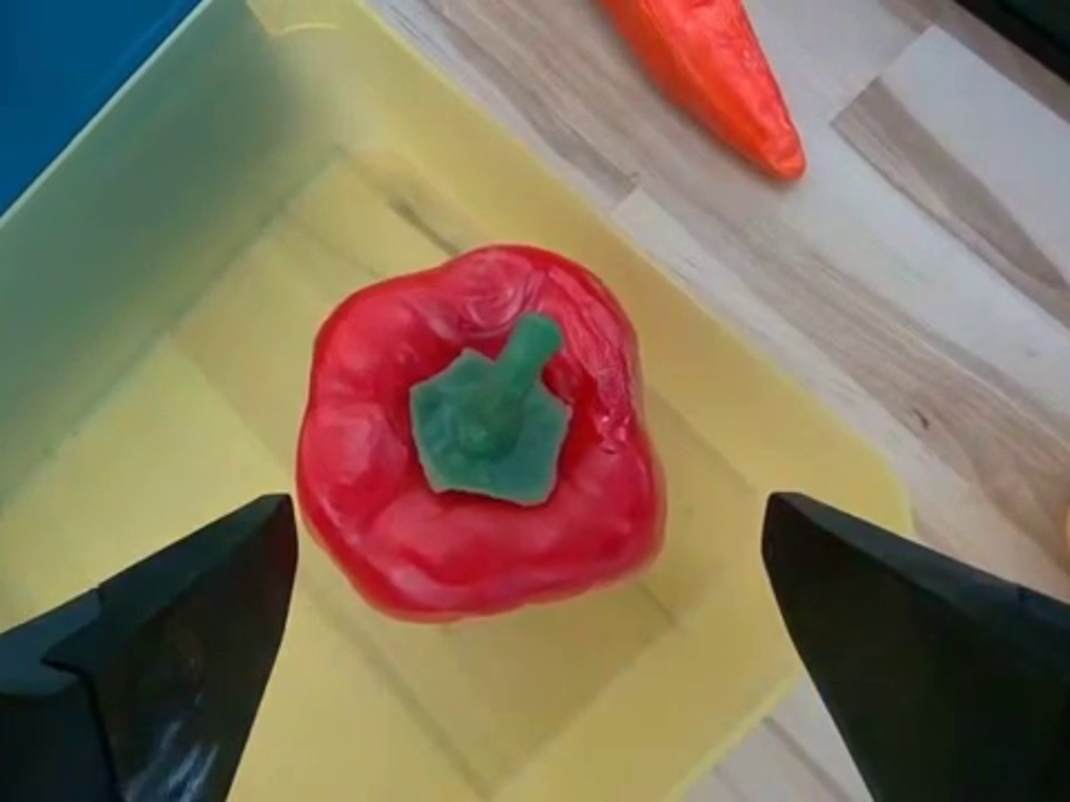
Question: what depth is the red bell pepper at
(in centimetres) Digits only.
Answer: 12.4

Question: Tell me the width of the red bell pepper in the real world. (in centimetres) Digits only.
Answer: 6.4

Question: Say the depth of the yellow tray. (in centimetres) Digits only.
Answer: 22.3

